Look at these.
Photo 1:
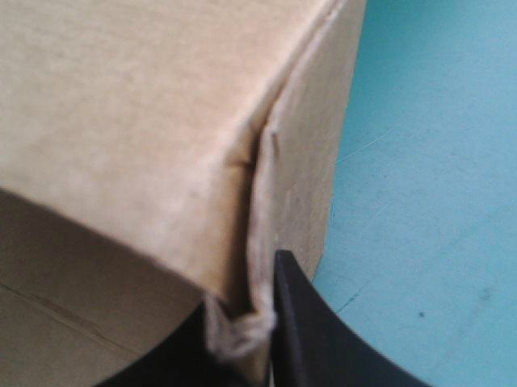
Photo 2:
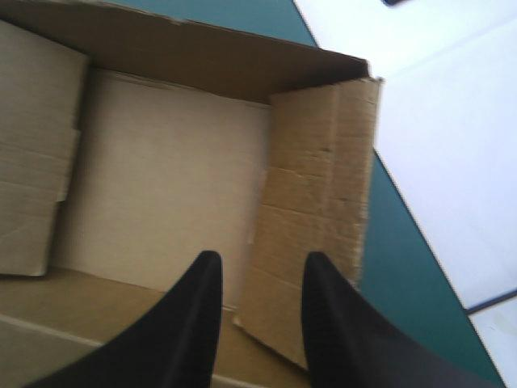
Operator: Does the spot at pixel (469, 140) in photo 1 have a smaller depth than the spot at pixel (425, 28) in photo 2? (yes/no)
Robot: Yes.
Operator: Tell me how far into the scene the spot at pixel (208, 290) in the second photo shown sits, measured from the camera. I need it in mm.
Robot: 95 millimetres.
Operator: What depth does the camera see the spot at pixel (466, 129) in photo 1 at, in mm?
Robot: 266 millimetres.
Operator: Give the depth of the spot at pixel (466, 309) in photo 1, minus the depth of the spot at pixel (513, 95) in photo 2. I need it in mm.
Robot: -116 millimetres.
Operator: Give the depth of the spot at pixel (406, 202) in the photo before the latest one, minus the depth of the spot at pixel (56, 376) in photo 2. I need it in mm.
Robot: 189 millimetres.
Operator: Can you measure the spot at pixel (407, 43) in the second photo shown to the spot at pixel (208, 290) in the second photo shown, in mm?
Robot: 319 millimetres.
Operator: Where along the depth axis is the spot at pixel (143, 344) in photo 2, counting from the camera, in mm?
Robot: 72 millimetres.
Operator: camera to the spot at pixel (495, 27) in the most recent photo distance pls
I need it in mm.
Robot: 342 millimetres.
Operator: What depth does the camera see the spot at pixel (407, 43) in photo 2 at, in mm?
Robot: 345 millimetres.
